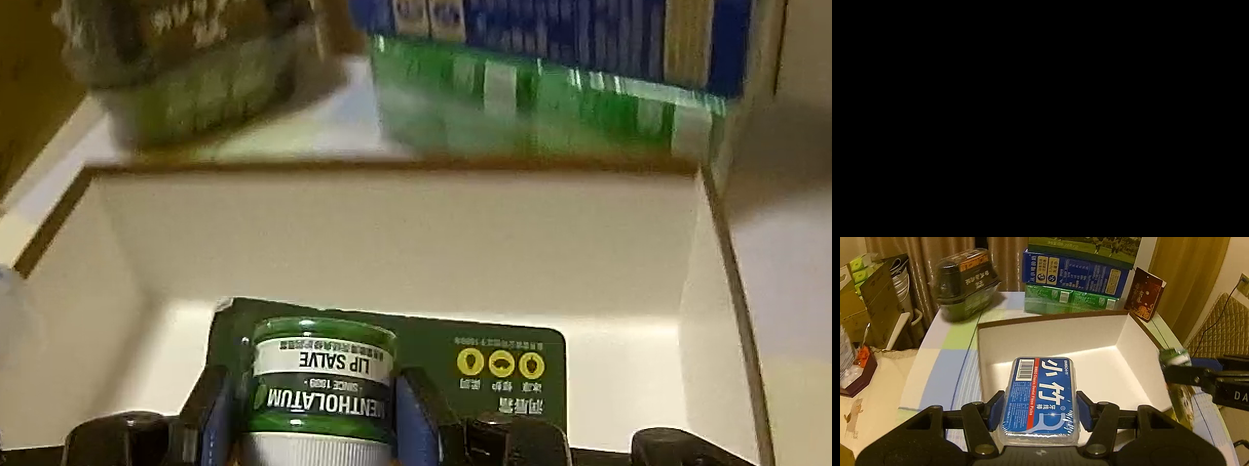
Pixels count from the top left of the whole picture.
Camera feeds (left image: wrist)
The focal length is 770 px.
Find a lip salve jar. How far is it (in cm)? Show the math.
Position in the image: (320, 401)
Opposite edges: (248, 394), (393, 407)
Span in pixels = √((393 - 248)² + (407 - 394)²) = 146 px
Physical span ≈ 2.4 cm
Depth = focal length · physical span / span in pixels = 770 · 2.4 / 146 = 12.7 cm
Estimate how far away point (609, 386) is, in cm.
38.5
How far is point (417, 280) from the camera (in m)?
0.429
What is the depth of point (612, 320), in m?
0.415
